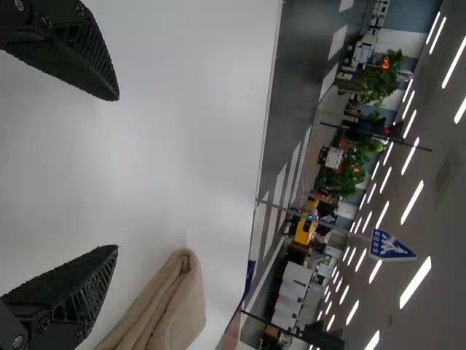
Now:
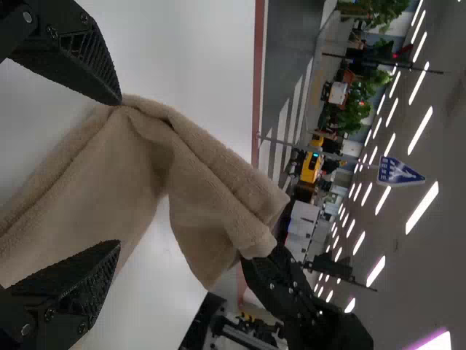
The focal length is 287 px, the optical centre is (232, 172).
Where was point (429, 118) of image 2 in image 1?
[421, 191]
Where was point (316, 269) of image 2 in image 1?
[306, 340]
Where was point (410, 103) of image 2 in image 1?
[402, 174]
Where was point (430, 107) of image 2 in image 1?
[421, 180]
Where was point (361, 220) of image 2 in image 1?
[355, 287]
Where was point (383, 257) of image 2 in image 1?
[377, 331]
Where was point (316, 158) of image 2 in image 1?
[310, 221]
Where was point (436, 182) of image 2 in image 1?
[429, 257]
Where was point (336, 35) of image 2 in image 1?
[333, 108]
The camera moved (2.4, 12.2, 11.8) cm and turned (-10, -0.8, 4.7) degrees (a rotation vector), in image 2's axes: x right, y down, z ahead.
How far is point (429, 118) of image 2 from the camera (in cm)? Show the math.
Same point in image 1: (421, 191)
Lens distortion: small
With the camera's turn undone = (421, 191) rotated by (10, 0.8, -4.7) degrees = (427, 125)
Parallax in y = 125 − 118 = 7 px, too small to triangulate
Estimated depth ≈ 563.1 cm
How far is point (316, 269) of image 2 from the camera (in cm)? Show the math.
Same point in image 1: (306, 340)
Lens distortion: small
With the camera's turn undone = (306, 340) rotated by (10, 0.8, -4.7) degrees = (315, 273)
Parallax in y = 273 − 269 = 4 px, too small to triangulate
Estimated depth ≈ 533.6 cm
